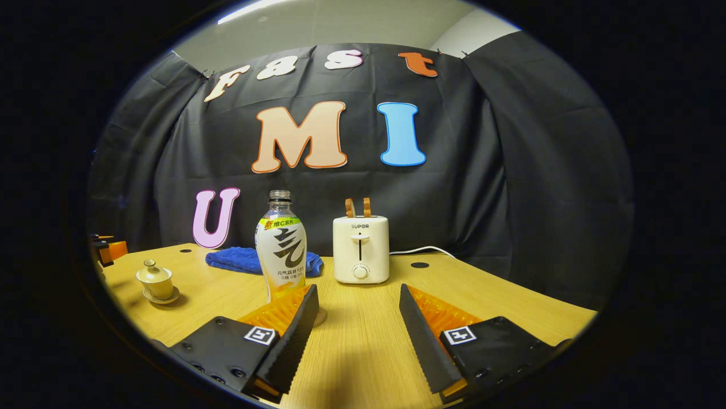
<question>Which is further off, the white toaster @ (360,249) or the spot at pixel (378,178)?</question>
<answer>the spot at pixel (378,178)</answer>
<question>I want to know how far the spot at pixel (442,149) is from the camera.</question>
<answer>61.7cm</answer>
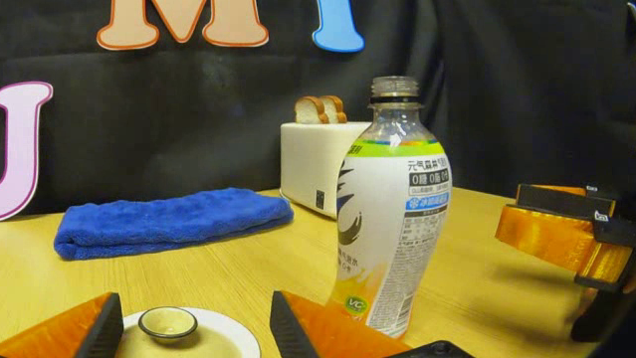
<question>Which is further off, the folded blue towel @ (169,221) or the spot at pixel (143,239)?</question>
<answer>the folded blue towel @ (169,221)</answer>
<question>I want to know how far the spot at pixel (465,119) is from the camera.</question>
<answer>78.5cm</answer>
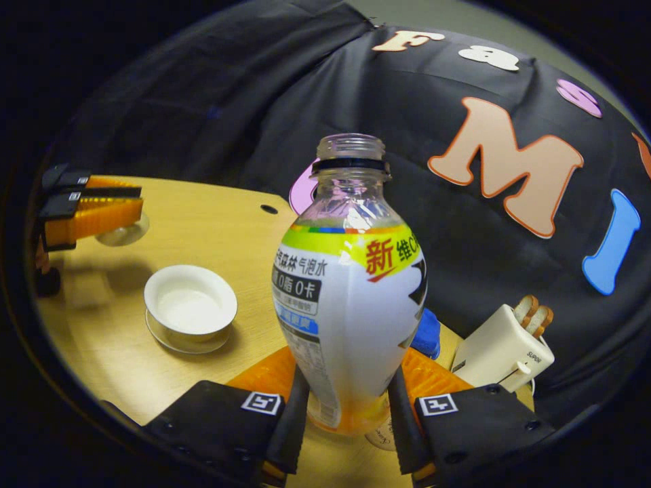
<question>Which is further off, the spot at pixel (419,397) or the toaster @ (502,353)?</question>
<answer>the toaster @ (502,353)</answer>
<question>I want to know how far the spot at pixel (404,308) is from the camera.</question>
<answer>6.3cm</answer>
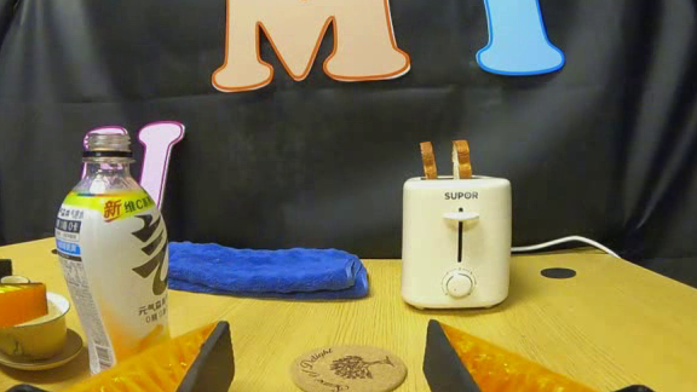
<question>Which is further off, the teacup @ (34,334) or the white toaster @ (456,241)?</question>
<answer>the white toaster</answer>
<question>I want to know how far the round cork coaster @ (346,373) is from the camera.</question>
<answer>29.8cm</answer>
